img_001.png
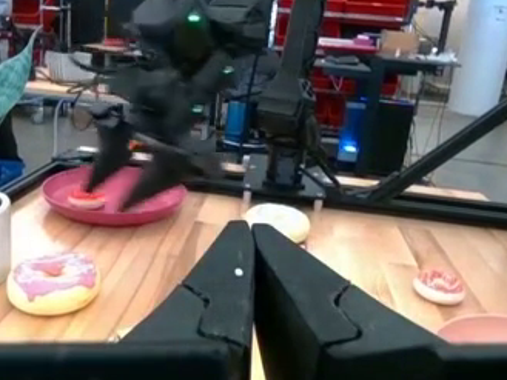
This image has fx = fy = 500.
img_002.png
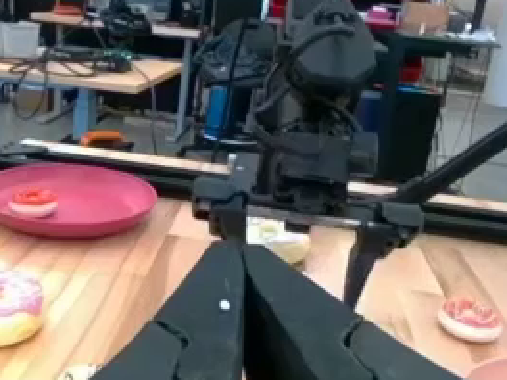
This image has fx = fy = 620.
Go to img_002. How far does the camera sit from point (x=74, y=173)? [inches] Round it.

The depth is 30 inches.

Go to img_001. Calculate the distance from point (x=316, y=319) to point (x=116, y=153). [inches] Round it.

19 inches or so.

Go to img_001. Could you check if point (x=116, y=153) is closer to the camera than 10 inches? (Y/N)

N

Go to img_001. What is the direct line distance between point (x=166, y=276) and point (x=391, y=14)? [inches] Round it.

Best guess: 136 inches.

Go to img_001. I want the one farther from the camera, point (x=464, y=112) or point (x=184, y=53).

It would be point (x=464, y=112).

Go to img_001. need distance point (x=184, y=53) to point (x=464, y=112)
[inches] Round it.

approx 187 inches

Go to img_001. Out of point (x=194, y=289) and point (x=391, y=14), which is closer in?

Point (x=194, y=289) is nearer.

